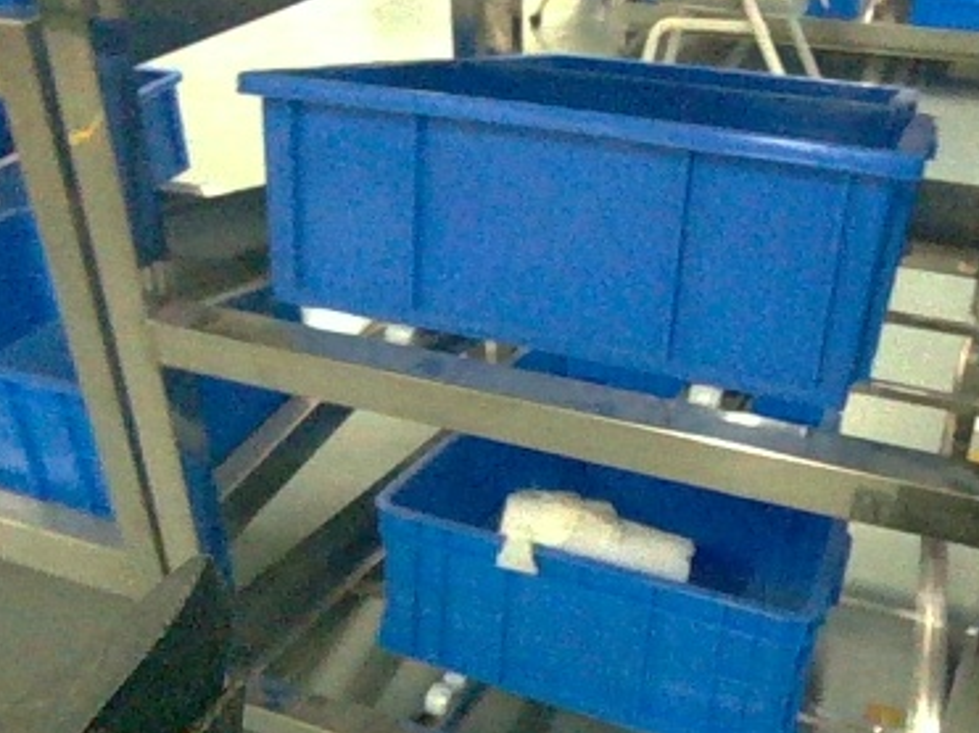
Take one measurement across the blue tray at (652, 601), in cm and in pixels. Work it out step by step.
Actual size ≈ 40.6 cm
Edge pixels: (382, 522), (812, 648)
Size in the image = √((812 − 382)² + (648 − 522)²) = 448 px
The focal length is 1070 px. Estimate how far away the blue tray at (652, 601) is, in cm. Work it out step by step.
Distance = focal length × actual size ÷ size in the image = 1070 × 40.6 ÷ 448 = 97.0 cm
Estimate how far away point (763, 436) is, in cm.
67.0
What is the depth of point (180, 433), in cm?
85.5
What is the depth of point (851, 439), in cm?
67.0
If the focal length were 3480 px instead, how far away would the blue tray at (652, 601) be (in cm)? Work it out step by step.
Distance = focal length × actual size ÷ size in the image = 3480 × 40.6 ÷ 448 = 315.4 cm
